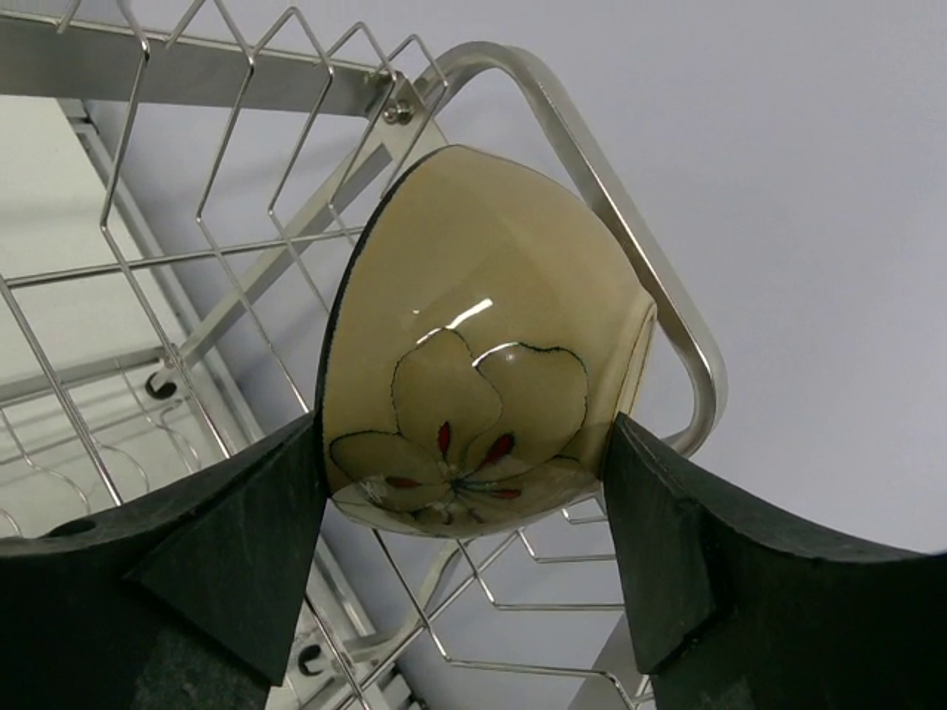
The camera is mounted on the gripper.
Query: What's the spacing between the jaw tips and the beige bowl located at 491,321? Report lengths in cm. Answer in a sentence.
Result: Right now, the beige bowl located at 491,321 is 4.3 cm from the gripper tips.
